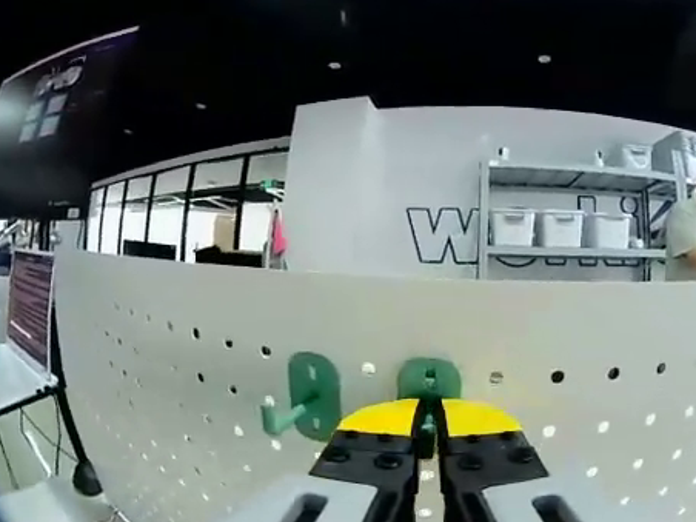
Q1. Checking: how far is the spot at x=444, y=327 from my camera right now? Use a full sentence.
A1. The spot at x=444, y=327 is at a depth of 4.7 inches.

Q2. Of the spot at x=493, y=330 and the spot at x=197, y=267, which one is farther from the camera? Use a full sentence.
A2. Of the spot at x=197, y=267 and the spot at x=493, y=330, the one farther from the camera is the spot at x=197, y=267.

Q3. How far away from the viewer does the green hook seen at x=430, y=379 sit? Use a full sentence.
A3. From the lens, the green hook seen at x=430, y=379 is about 4.7 inches away.

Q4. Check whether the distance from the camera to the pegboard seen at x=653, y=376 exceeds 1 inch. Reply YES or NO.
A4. YES

